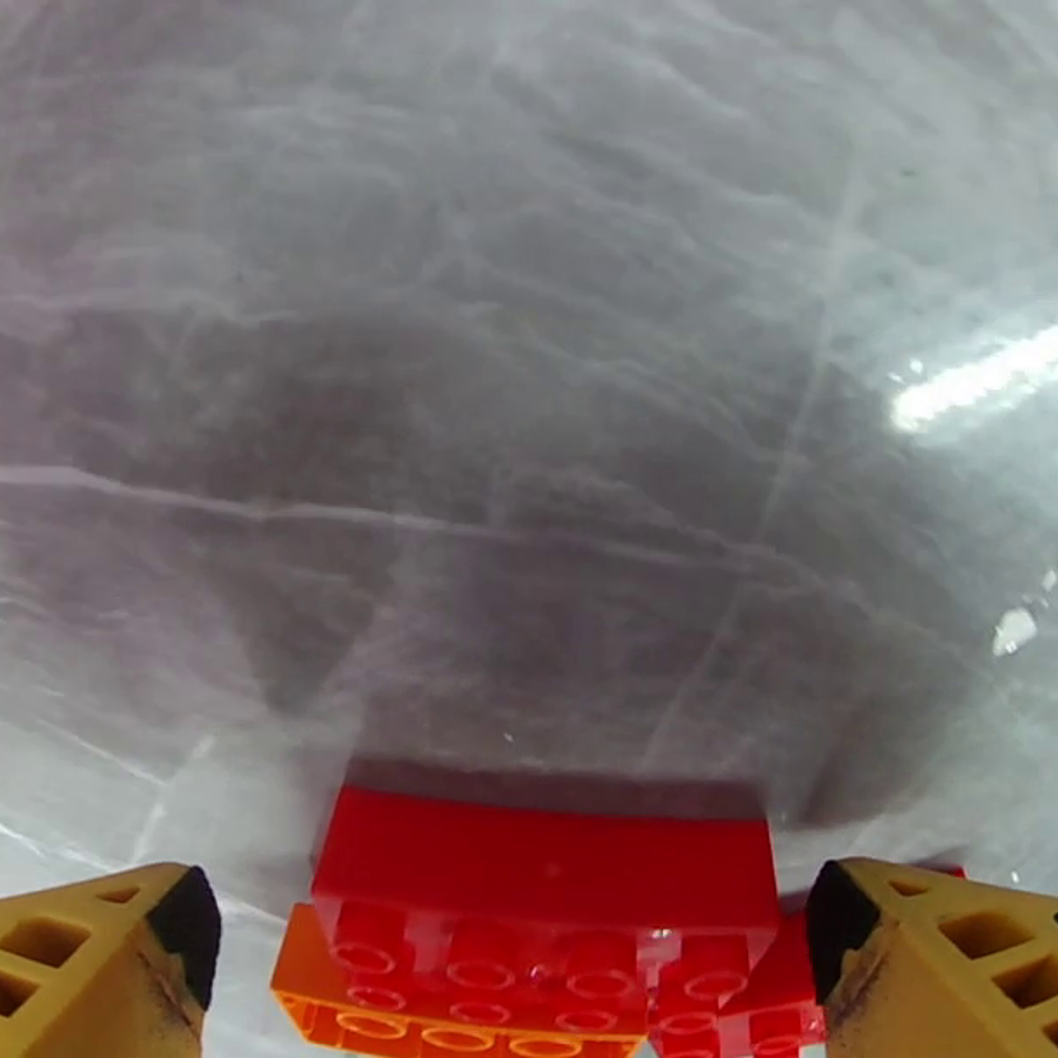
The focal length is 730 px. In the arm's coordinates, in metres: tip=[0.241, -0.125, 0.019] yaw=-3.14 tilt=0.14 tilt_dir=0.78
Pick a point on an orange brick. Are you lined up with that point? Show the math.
Orange brick: pixel (364, 1011)
Where the gripper would land: (535, 908)
Error right in the picture ~ -0.026 m
Error up in the picture ~ -0.025 m
Picture right, in the arm's axes = (cos(yaw), sin(yaw)) = (cos(-3.14), sin(-3.14)) = (-1.000, -0.002)
Picture up, in the arm's axes = (-sin(yaw), cos(yaw)) = (0.002, -1.000)
Move = error right * picture right + error up * picture up = -0.026 * (-1.000, -0.002) + (-0.025) * (0.002, -1.000) = (0.026, 0.025) m
Target = tip + move = (0.241, -0.125) + (0.026, 0.025) = (0.267, -0.100) m
Length of the move = sqrt(0.026**2 + 0.025**2) = 0.036 m
Lined up (within 0.02 m)? 0.036 >= 0.02, so no
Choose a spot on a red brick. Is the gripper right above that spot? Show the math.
Red brick: pixel (547, 872)
Where the gripper would land: (535, 908)
Error right in the picture ~ 0.001 m
Error up in the picture ~ 0.006 m
Picture right, in the arm's axes = (cos(yaw), sin(yaw)) = (cos(-3.14), sin(-3.14)) = (-1.000, -0.002)
Picture up, in the arm's axes = (-sin(yaw), cos(yaw)) = (0.002, -1.000)
Move = error right * picture right + error up * picture up = 0.001 * (-1.000, -0.002) + 0.006 * (0.002, -1.000) = (-0.001, -0.006) m
Target = tip + move = (0.241, -0.125) + (-0.001, -0.006) = (0.240, -0.131) m
Length of the move = sqrt((-0.001)**2 + (-0.006)**2) = 0.006 m
Lined up (within 0.02 m)? 0.006 < 0.02, so yes
